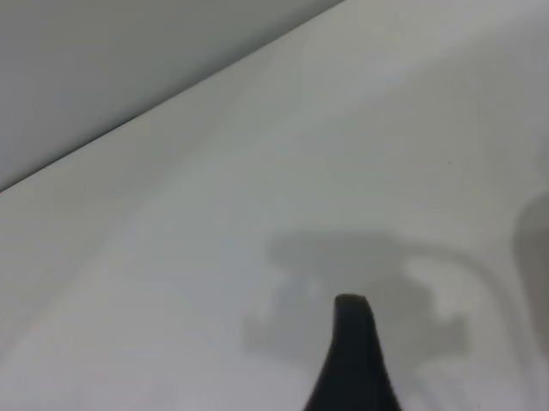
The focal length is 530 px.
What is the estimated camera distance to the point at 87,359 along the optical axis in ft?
1.451

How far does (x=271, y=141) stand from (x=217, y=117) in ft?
0.173

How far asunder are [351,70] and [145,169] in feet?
0.636

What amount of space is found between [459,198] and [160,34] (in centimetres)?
25.7

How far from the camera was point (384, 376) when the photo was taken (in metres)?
0.090

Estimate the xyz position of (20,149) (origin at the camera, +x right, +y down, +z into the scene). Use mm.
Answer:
(-210, -46, 445)

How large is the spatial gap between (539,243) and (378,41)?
20.3cm

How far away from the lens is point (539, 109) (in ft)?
1.336

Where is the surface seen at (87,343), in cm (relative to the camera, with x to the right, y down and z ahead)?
(-15.5, 11.5, 44.4)

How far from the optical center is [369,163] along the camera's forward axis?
0.425 m

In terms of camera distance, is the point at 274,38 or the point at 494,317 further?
the point at 274,38

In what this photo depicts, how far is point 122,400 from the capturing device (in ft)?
1.416

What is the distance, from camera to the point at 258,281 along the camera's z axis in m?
0.426

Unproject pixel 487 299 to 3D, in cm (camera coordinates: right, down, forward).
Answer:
(15.7, 7.0, 39.2)

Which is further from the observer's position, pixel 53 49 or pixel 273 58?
pixel 273 58

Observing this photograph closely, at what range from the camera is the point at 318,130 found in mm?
437

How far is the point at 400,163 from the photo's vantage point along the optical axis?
1.378 ft

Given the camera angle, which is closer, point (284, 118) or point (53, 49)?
point (53, 49)

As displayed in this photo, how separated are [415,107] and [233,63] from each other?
160mm

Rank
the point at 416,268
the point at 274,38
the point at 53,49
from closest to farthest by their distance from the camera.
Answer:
the point at 53,49 < the point at 416,268 < the point at 274,38

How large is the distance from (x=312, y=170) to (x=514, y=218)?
0.517ft

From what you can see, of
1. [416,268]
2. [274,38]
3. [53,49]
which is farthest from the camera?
[274,38]

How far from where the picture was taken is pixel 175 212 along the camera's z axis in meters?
0.449
